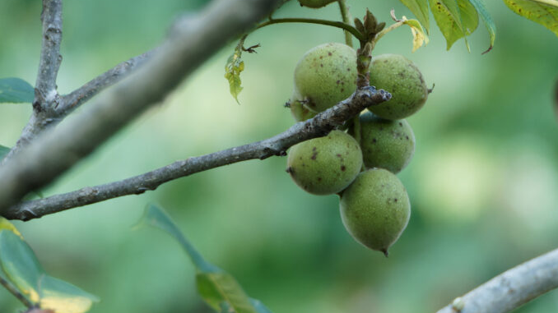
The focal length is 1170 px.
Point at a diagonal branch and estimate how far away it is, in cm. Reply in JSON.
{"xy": [206, 160], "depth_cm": 60.4}
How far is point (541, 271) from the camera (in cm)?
79.2
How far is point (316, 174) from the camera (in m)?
0.69
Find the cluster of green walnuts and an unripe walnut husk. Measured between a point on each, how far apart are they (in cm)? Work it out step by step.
Cluster of green walnuts: pixel (360, 141), depth ≈ 73.5 cm
Unripe walnut husk: pixel (376, 209), depth ≈ 71.1 cm
Difference across the image ≈ 4.3 cm
Depth difference = 73.5 − 71.1 = 2.4 cm
Straight-line distance = √(difference across the image² + depth difference²) = √(4.3² + 2.4²) = 4.9 cm
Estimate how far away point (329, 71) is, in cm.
69.7
